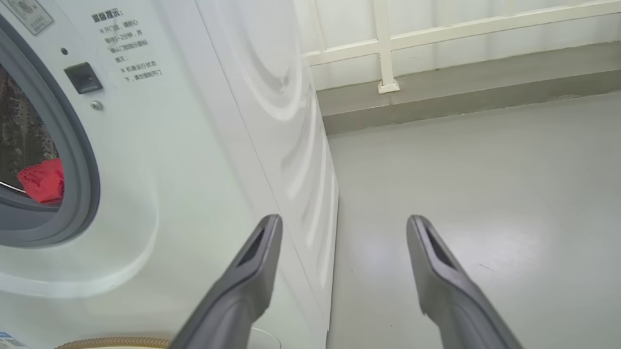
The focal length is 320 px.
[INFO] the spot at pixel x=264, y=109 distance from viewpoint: 381 millimeters
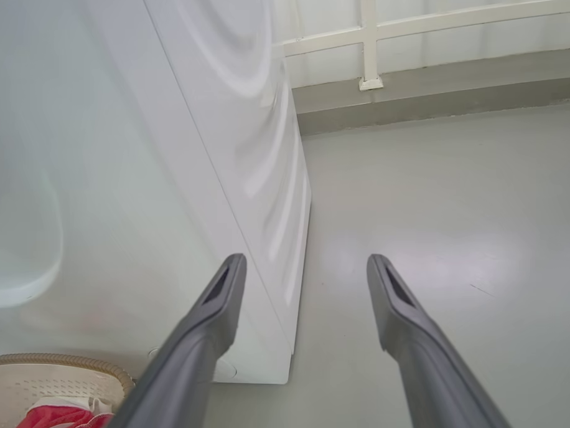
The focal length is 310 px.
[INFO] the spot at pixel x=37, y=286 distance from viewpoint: 318 millimeters
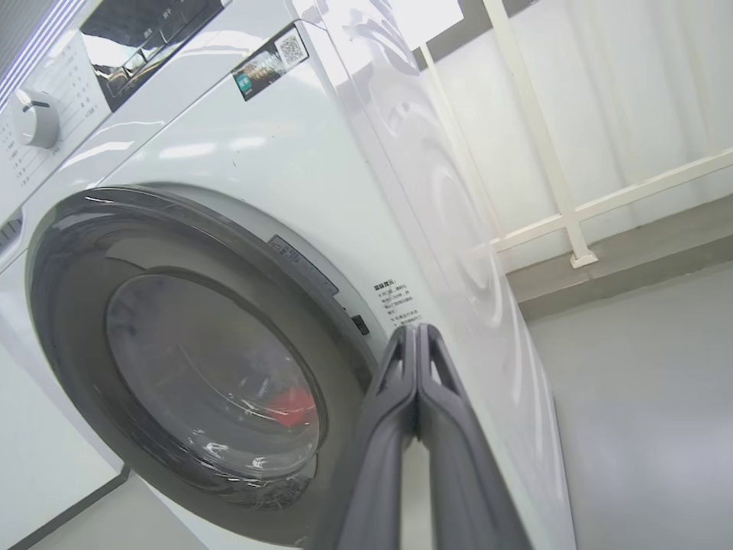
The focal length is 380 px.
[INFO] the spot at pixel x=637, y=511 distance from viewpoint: 507 millimeters
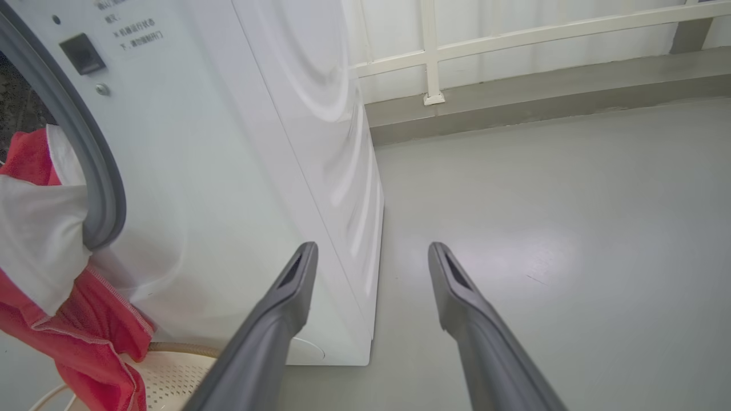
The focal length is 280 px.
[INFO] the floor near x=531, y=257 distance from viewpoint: 562 millimeters
